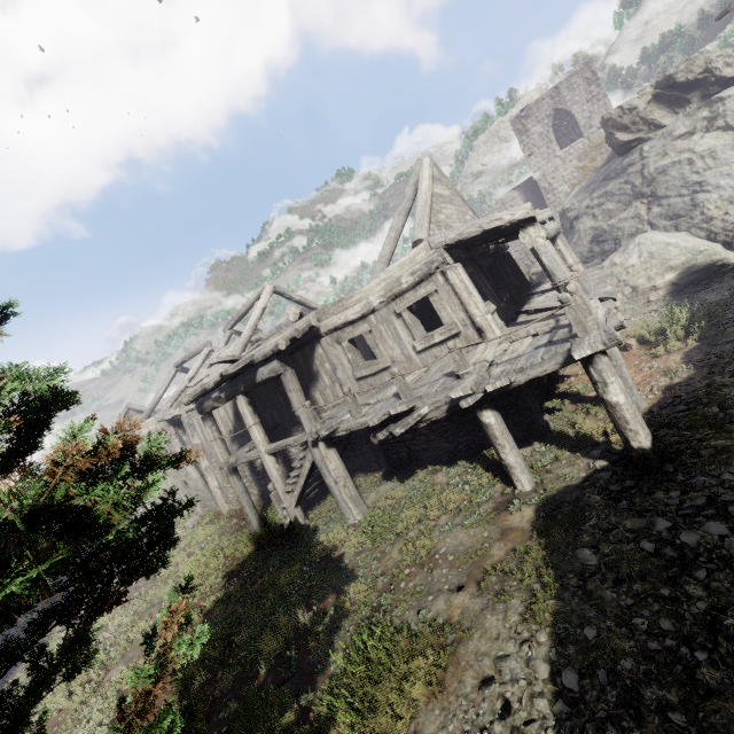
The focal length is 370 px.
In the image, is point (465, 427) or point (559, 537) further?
point (465, 427)

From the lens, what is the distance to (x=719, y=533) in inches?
182

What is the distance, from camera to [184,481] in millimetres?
19969

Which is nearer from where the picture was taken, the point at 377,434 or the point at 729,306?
the point at 377,434

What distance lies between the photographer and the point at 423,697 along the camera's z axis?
468 cm

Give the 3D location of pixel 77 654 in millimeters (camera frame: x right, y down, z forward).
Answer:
(-2275, 2257, 2883)

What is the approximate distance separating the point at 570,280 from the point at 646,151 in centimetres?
1207

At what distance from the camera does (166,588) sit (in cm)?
1306

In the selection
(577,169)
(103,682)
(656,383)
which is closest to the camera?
(656,383)

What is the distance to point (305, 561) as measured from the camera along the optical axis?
9.56 m

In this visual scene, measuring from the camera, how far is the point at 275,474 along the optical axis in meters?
11.5

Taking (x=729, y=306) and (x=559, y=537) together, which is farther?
(x=729, y=306)

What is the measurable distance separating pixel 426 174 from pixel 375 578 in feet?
37.4

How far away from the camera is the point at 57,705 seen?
970 centimetres

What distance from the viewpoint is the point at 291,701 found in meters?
5.59

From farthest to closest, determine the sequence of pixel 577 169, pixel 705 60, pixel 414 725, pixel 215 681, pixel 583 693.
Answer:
pixel 577 169, pixel 705 60, pixel 215 681, pixel 414 725, pixel 583 693

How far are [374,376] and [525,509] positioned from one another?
18.9 ft

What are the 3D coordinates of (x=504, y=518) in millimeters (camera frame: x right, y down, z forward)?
(2649, 2937, 7094)

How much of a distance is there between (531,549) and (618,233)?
1592cm

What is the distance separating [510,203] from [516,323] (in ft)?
87.8

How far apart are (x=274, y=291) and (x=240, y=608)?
44.2ft

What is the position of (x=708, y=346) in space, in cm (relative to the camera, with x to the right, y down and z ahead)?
(816, -48, 877)

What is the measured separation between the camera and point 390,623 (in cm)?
621
